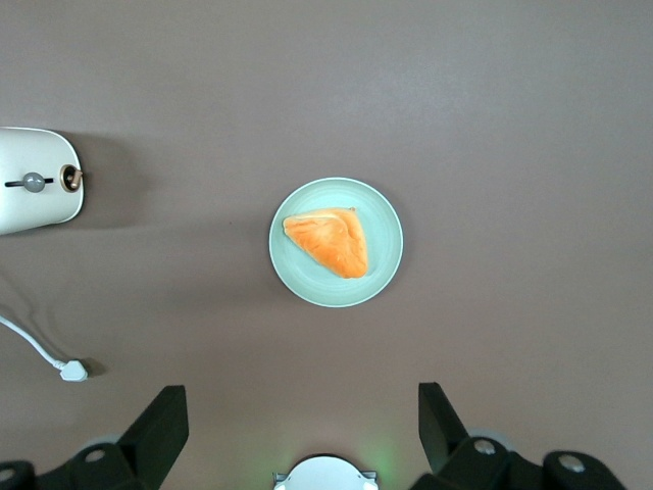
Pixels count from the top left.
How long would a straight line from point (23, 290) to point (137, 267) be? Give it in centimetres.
19.8 centimetres

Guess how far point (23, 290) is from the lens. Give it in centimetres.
63.9 centimetres

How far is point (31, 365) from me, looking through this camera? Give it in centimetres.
67.1 centimetres

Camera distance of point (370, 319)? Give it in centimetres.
64.0 centimetres

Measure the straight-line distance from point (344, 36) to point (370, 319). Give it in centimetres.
42.5 centimetres

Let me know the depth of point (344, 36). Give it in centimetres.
54.6 centimetres

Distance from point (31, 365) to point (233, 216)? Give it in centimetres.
44.9 centimetres

